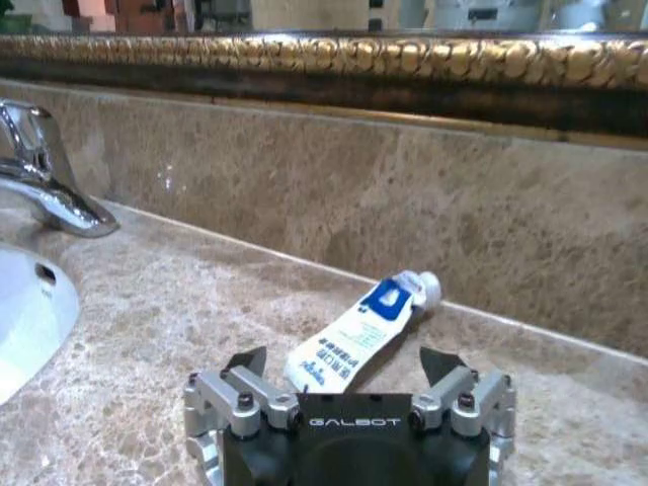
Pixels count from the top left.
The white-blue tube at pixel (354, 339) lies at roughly 24.8 centimetres from the camera.
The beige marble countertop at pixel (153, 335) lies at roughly 27.7 centimetres from the camera.
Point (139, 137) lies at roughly 44.8 centimetres from the camera.
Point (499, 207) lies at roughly 28.3 centimetres from the camera.
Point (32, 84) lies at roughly 51.8 centimetres from the camera.
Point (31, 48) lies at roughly 47.6 centimetres from the camera.
